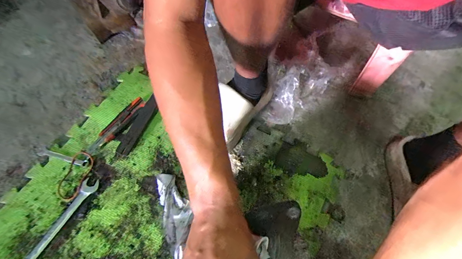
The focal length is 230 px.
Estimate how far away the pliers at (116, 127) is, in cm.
52.8
